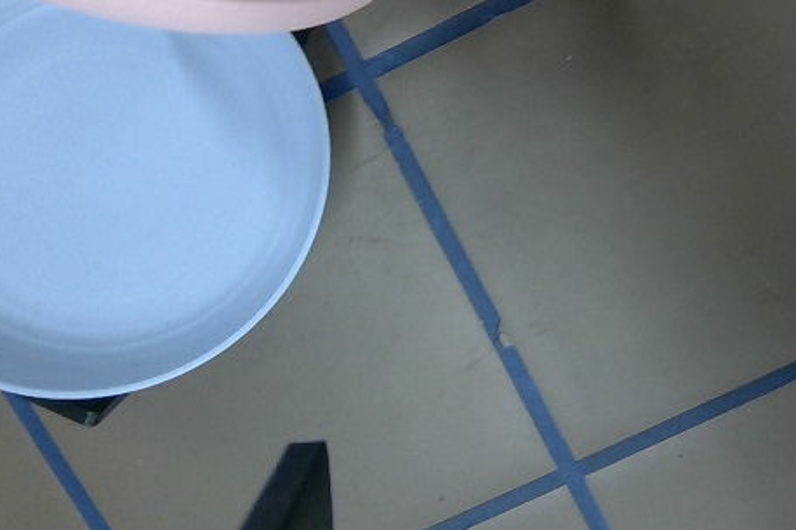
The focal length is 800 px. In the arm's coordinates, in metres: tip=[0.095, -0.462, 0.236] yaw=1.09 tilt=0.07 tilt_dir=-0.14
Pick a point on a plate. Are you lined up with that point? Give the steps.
Plate: pixel (138, 171)
Spot straight below the gripper: (521, 202)
Error right in the image ≈ -0.184 m
Error up in the image ≈ 0.020 m
Image right, in the arm's axes = (cos(yaw), sin(yaw)) = (cos(1.09), sin(1.09)) = (0.462, 0.887)
Image up, in the arm's axes = (-sin(yaw), cos(yaw)) = (-0.887, 0.462)
Move = error right · image right + error up · image up = -0.184 · (0.462, 0.887) + 0.020 · (-0.887, 0.462) = (-0.103, -0.154) m
Target = tip + move = (0.095, -0.462) + (-0.103, -0.154) = (-0.008, -0.616) m
Length of the move = √((-0.103)² + (-0.154)²) = 0.185 m
Lined up (within 0.02 m)? 0.185 ≥ 0.02, so no
